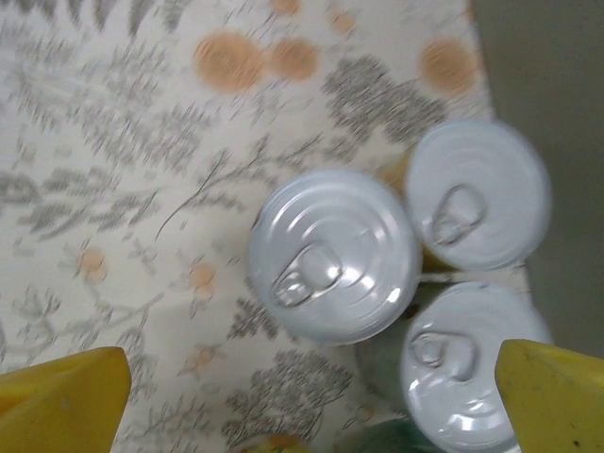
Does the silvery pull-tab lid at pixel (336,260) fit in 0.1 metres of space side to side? Yes
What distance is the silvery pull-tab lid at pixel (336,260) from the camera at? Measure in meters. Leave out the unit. 0.156
